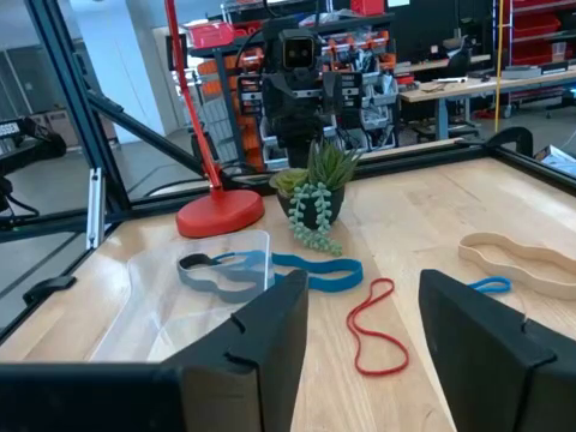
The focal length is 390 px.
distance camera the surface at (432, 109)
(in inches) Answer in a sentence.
The depth of the surface at (432, 109) is 116.2 inches.
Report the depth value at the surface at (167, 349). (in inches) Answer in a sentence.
Along the camera's viewing axis, the surface at (167, 349) is 14.8 inches out.
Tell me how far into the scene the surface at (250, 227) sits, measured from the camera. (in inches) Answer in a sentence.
Along the camera's viewing axis, the surface at (250, 227) is 24.5 inches out.
